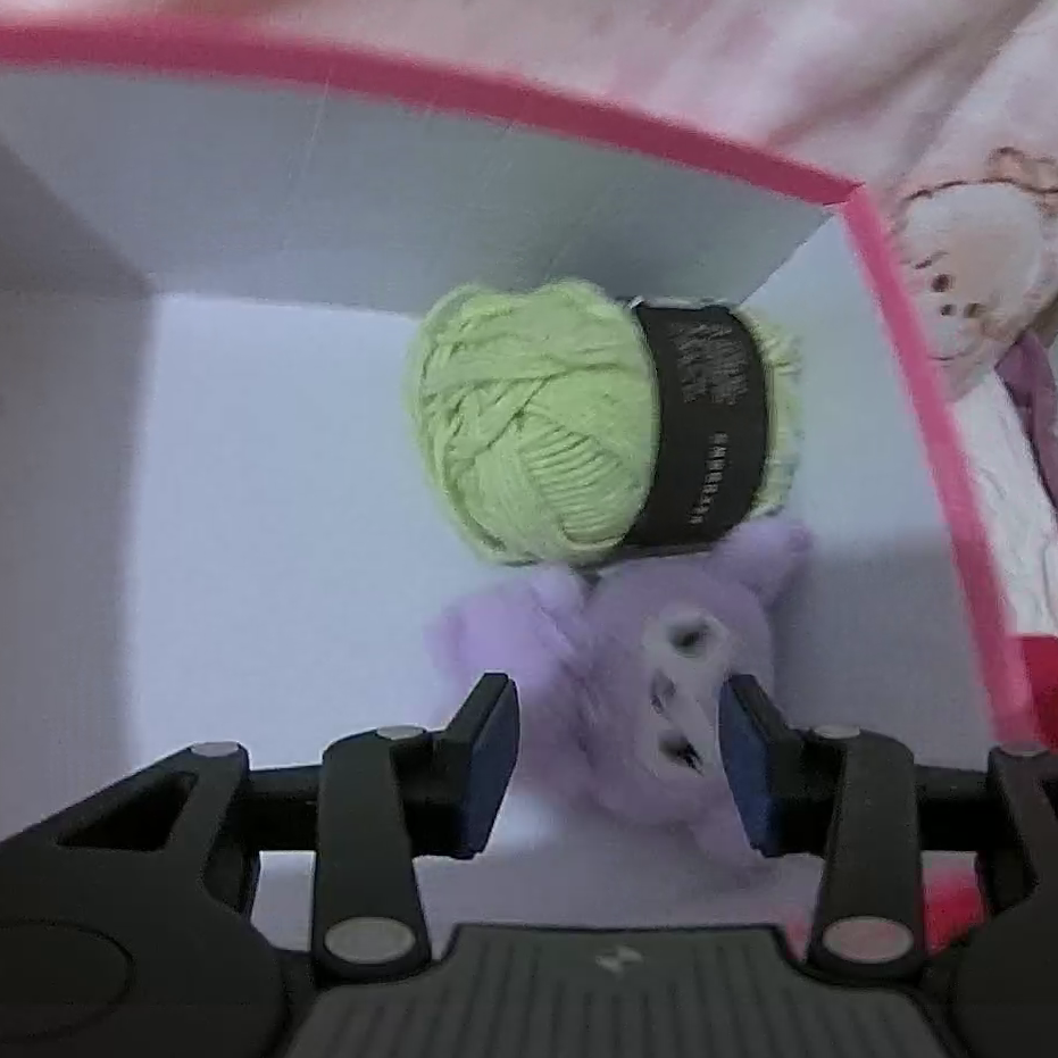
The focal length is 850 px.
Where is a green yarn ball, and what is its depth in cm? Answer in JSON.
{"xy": [532, 392], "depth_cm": 22.7}
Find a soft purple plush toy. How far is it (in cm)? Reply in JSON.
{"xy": [619, 665], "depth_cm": 23.9}
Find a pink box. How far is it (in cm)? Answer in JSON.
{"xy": [58, 475], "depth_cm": 20.6}
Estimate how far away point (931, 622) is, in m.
0.24
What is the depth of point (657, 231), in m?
0.25
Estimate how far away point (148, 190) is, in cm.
19.6
